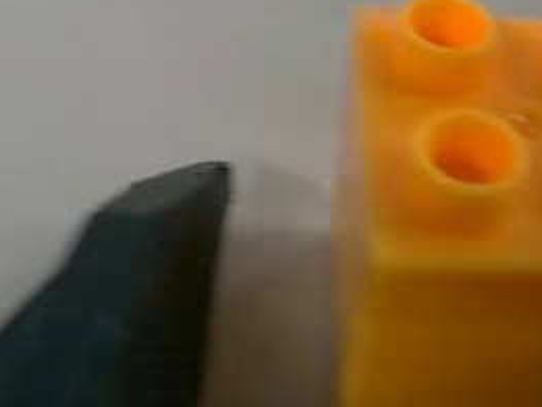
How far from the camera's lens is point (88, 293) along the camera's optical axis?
0.07 metres

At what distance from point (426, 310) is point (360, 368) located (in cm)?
1.1

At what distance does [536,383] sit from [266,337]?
0.106 feet

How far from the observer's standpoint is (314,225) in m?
0.11

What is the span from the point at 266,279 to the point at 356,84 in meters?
0.03

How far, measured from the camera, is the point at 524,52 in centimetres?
8.4

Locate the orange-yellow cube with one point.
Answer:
(522,227)

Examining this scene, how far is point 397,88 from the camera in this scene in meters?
0.08

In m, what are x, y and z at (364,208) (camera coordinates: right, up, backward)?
(0.009, 0.000, -0.075)

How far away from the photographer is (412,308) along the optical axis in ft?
0.24

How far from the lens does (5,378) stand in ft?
0.22

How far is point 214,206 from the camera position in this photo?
9.2cm

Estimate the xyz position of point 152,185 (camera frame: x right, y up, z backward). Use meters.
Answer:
(-0.012, 0.002, -0.090)

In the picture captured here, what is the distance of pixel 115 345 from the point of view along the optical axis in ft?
0.22
